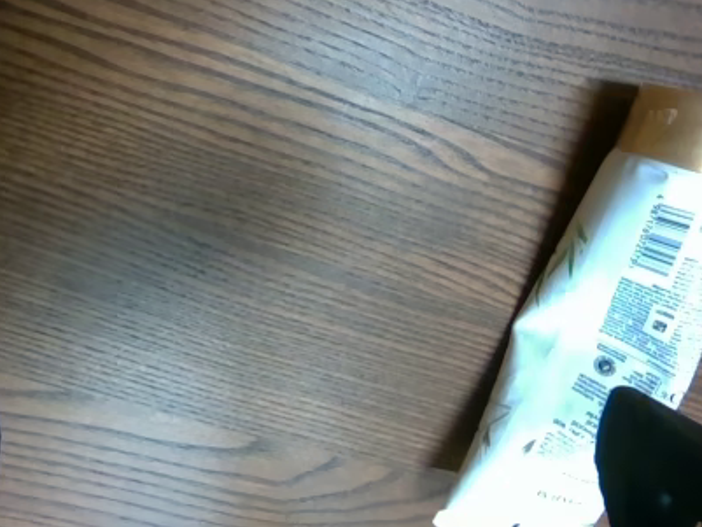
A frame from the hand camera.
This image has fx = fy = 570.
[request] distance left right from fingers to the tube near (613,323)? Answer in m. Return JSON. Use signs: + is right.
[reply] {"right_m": 0.137}
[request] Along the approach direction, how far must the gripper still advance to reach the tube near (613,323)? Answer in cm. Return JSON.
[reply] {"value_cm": 12.3}
